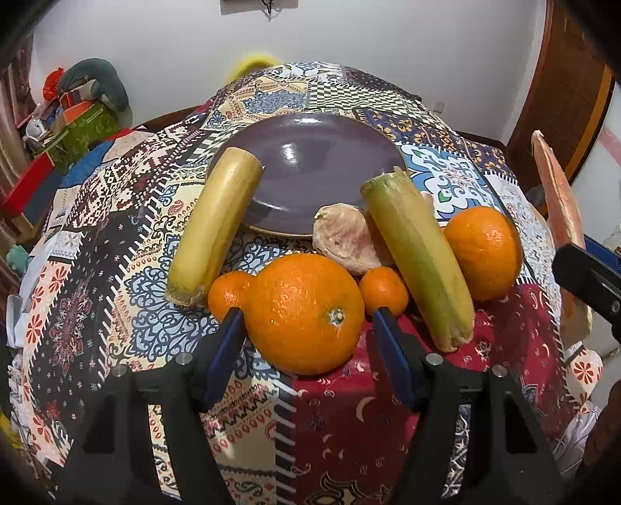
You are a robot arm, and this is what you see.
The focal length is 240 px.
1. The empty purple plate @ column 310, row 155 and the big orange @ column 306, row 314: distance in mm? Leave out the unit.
189
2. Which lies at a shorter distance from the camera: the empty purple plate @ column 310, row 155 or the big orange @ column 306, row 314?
big orange
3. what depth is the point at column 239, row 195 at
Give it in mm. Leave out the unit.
144
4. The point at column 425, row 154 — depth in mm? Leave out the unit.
245
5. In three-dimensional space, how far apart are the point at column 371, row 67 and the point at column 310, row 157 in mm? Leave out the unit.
1374
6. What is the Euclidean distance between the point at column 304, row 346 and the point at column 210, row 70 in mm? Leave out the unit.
1499
